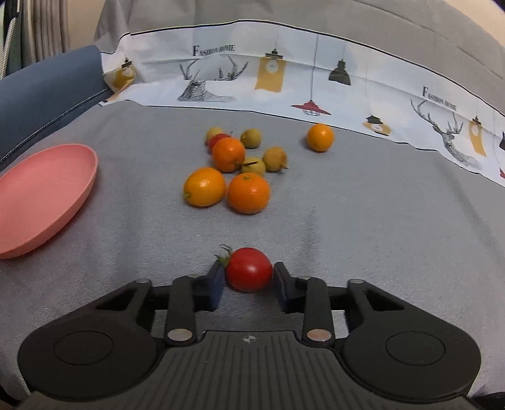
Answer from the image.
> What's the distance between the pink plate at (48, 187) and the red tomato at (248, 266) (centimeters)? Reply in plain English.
The distance separating the pink plate at (48, 187) and the red tomato at (248, 266) is roughly 27 centimeters.
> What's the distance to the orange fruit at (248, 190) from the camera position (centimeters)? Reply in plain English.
The photo places the orange fruit at (248, 190) at a depth of 21 centimeters.
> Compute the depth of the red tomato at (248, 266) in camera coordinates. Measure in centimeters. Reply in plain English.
The distance between the lens and the red tomato at (248, 266) is 13 centimeters.
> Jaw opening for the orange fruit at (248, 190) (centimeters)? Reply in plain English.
The orange fruit at (248, 190) has a width of 4 centimeters.
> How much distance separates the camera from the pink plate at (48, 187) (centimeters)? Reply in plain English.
The distance between the lens and the pink plate at (48, 187) is 21 centimeters.
